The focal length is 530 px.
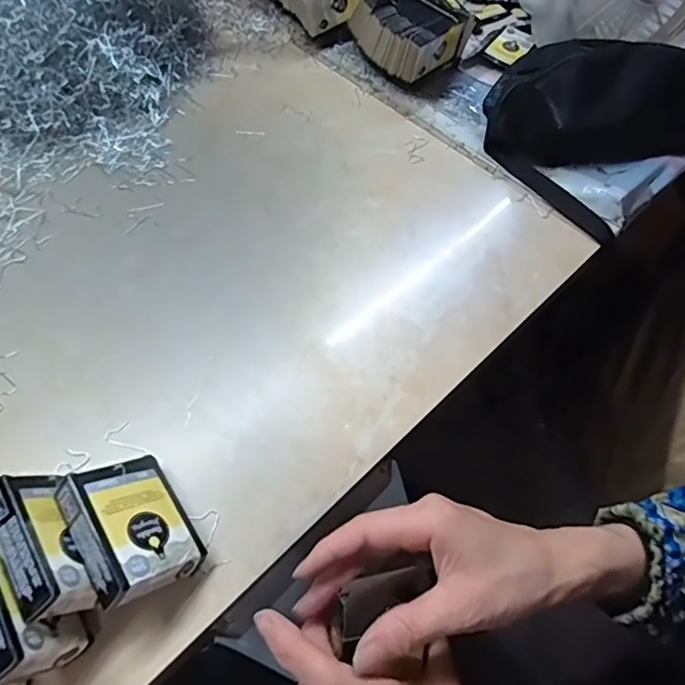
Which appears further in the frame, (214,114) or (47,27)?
(214,114)

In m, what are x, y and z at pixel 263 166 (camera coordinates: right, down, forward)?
(-0.077, -0.177, 0.527)

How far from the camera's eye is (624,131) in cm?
53.3

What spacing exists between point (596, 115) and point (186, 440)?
50.2 cm

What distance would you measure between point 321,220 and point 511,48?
0.390 metres

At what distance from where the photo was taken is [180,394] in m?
0.400

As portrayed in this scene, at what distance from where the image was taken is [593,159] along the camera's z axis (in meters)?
0.539

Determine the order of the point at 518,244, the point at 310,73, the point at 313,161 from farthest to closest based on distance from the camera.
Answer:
1. the point at 310,73
2. the point at 313,161
3. the point at 518,244

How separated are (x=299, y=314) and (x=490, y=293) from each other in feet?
0.543

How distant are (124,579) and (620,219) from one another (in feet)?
1.626

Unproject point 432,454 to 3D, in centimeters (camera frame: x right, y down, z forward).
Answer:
(17.7, 21.1, 105.1)

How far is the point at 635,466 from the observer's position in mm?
902

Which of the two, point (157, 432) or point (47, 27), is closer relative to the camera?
point (157, 432)

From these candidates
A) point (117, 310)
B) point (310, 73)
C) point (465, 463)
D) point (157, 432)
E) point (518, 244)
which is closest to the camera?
point (157, 432)

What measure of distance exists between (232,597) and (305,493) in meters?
0.069

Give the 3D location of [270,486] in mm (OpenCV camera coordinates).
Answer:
(-45, 92, 366)

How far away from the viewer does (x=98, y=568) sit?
300mm

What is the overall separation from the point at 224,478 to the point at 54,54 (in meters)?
0.426

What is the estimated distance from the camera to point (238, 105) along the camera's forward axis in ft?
1.892

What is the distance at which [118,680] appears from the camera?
31.7 cm

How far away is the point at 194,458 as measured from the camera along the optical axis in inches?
14.85

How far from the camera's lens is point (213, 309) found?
0.436 m

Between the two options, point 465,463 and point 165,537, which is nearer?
point 165,537
